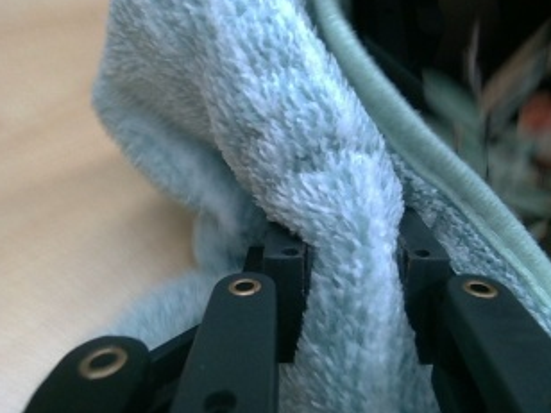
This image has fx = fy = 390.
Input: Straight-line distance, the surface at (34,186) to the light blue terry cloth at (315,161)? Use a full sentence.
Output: The estimated distance from the light blue terry cloth at (315,161) to the surface at (34,186) is 113 millimeters.
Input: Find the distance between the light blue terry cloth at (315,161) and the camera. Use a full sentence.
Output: In this image, the depth of the light blue terry cloth at (315,161) is roughly 82 millimeters.
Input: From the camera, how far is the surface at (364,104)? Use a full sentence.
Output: The image puts the surface at (364,104) at a depth of 85 millimeters.
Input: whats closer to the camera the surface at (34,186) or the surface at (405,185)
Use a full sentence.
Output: When the surface at (34,186) and the surface at (405,185) are compared by distance to the camera, the closer is the surface at (405,185).
